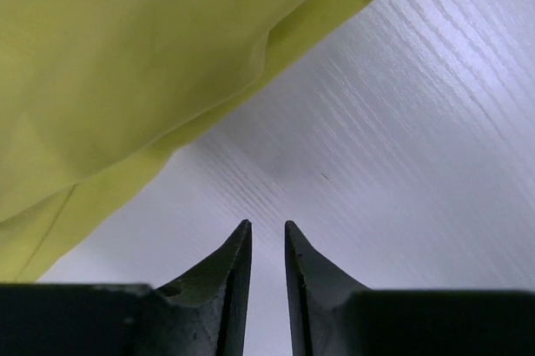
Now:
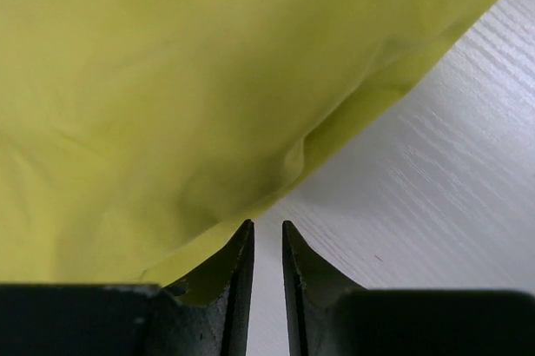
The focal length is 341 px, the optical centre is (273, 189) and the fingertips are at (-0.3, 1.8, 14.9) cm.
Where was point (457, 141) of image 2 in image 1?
[410, 58]
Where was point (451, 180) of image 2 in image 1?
[399, 97]
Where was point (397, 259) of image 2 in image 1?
[341, 177]
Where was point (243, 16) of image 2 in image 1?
out of view
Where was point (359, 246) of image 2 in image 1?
[306, 163]
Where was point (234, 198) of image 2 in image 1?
[186, 100]
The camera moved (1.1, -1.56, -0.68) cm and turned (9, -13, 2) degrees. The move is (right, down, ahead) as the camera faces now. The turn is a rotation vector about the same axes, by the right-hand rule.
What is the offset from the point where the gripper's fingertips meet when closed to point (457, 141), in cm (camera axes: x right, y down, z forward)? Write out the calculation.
Same point in image 1: (410, 58)
Lens distortion: small
Without the rotation = (410, 58) rotated by (-9, 13, -2) degrees = (496, 98)
Shift in y = 98 - 141 = -43 px
Pixels from centre = 98 - 189 = -91 px
Depth = (focal length * move down - pixels from centre * move ahead) / shift = (341 * (-1.56) - (-91) * (-0.68)) / (-43) = (-531.96 - 61.88) / (-43) = -593.84 / (-43) = 13.8 cm
Right of the camera = (x - centre x) * depth / focal length = (457 - 273) * 13.8 / 341 = 7.4 cm
Down from the camera = (y - centre y) * depth / focal length = (141 - 189) * 13.8 / 341 = -1.9 cm
Offset = (right, down, depth) - fingertips = (7.4, -1.9, 13.8) - (-0.3, 1.8, 14.9) = (7.7, -3.7, -1.1) cm
Would the fingertips close on that exact spot? no
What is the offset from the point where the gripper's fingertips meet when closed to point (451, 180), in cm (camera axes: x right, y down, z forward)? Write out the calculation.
Same point in image 1: (399, 97)
Lens distortion: small
Without the rotation = (399, 97) rotated by (-9, 13, -2) degrees = (488, 139)
Shift in y = 139 - 180 = -41 px
Pixels from centre = 139 - 189 = -50 px
Depth = (focal length * move down - pixels from centre * move ahead) / shift = (341 * (-1.56) - (-50) * (-0.68)) / (-41) = (-531.96 - 34) / (-41) = -565.96 / (-41) = 13.8 cm
Right of the camera = (x - centre x) * depth / focal length = (451 - 273) * 13.8 / 341 = 7.2 cm
Down from the camera = (y - centre y) * depth / focal length = (180 - 189) * 13.8 / 341 = -0.4 cm
Offset = (right, down, depth) - fingertips = (7.2, -0.4, 13.8) - (-0.3, 1.8, 14.9) = (7.5, -2.2, -1.1) cm
Would the fingertips close on that exact spot? no
